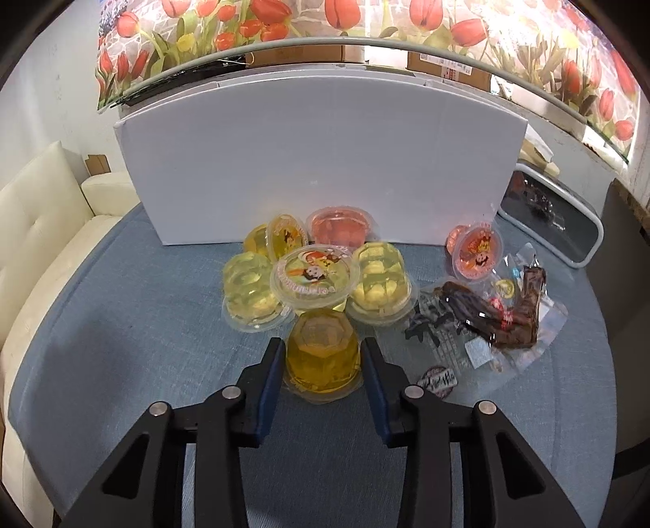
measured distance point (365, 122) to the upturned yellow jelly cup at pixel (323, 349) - 120 millimeters
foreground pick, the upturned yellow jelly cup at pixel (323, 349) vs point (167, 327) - The upturned yellow jelly cup at pixel (323, 349)
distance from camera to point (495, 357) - 111 millimeters
